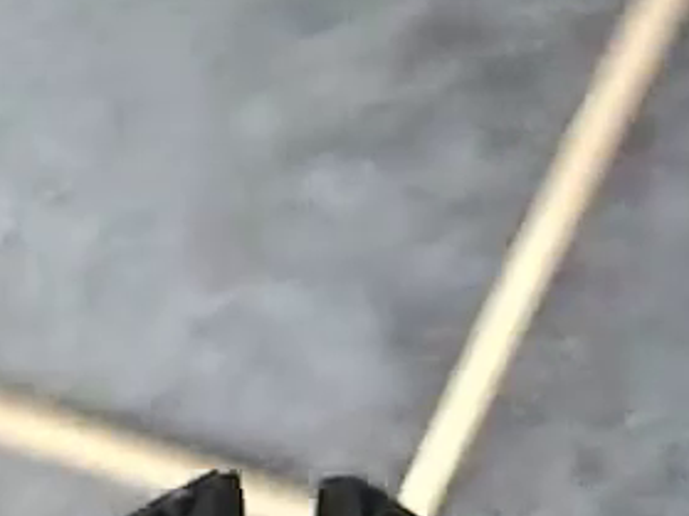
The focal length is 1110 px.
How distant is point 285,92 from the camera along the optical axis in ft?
0.559

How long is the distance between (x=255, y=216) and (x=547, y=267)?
1.79 inches

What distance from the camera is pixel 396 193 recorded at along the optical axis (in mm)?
170

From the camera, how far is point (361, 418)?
17.5cm

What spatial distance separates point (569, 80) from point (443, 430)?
0.056 m

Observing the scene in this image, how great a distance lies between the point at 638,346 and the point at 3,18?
0.110m

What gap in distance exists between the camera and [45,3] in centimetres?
17.4

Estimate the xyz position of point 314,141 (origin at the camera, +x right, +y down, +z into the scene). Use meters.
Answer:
(-0.005, -0.018, 0.171)

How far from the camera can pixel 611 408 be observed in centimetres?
17.0

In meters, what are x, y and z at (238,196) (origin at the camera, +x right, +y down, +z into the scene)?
(-0.016, -0.010, 0.174)

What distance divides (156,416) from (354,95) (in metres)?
0.061

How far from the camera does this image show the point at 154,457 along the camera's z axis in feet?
0.584

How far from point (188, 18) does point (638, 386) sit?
3.47 inches

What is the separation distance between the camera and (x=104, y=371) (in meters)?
0.180

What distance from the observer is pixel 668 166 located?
6.49 inches

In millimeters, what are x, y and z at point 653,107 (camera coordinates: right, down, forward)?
(45, -22, 164)

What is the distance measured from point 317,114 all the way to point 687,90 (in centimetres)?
5.4

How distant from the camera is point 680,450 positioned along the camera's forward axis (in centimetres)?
16.9
